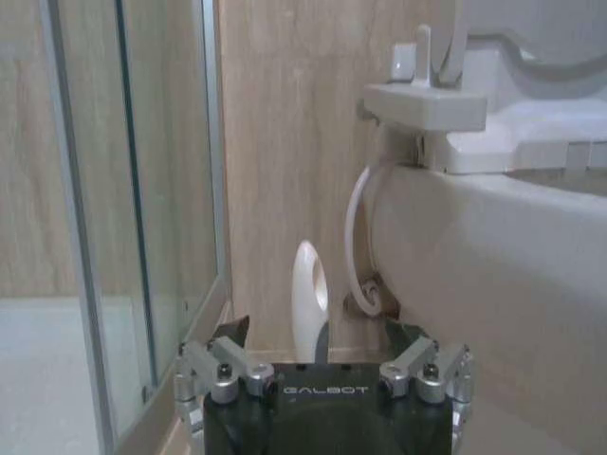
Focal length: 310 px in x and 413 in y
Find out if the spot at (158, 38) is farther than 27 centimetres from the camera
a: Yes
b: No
a
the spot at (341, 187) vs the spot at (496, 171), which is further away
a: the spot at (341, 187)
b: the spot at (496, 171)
a
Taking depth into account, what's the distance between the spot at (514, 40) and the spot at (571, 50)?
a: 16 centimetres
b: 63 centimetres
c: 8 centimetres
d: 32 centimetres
c
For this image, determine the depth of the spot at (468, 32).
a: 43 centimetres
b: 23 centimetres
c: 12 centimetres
a
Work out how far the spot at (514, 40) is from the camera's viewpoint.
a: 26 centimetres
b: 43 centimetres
b
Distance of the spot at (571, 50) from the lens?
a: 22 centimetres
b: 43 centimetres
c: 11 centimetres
b
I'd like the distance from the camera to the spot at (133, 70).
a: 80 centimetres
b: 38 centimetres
b
